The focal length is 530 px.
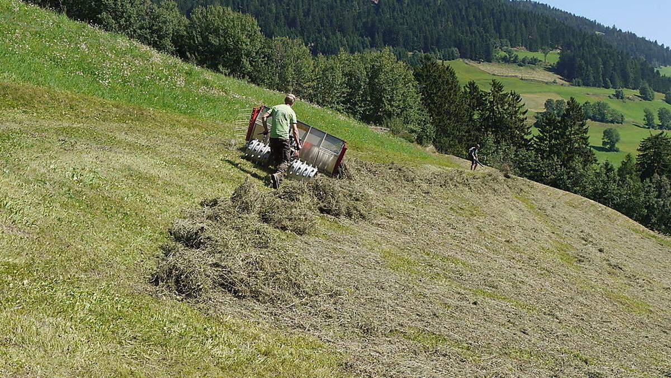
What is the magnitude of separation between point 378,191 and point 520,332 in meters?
9.50

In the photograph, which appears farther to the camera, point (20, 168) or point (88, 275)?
point (20, 168)

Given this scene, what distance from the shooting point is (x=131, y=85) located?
26203 mm

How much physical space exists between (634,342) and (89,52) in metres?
26.7

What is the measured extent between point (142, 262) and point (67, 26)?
25821 millimetres

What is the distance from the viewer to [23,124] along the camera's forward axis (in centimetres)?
1576

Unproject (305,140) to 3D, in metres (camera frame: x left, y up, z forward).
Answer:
(1.05, 1.69, 18.70)

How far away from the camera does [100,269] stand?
28.1 ft

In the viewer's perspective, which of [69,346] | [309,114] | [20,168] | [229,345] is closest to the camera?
[69,346]

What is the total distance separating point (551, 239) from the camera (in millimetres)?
22938

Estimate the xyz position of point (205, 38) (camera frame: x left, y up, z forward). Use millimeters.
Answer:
(17850, 20575, 73250)

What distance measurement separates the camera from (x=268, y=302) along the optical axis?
30.3 feet

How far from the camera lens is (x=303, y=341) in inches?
332

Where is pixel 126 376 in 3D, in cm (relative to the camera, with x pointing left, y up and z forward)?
(242, -216, 616)

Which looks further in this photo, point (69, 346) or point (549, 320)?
point (549, 320)

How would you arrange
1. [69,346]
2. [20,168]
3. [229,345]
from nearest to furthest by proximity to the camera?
[69,346], [229,345], [20,168]

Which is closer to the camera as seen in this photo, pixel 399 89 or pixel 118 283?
pixel 118 283

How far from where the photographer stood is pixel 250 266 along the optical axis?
9.54 m

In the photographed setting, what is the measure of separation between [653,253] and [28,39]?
109ft

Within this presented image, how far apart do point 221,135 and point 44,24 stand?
13.7 m

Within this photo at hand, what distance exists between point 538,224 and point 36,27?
26.7 metres

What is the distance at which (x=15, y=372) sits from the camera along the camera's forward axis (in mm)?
5586

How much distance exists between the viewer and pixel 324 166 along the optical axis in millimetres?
18812
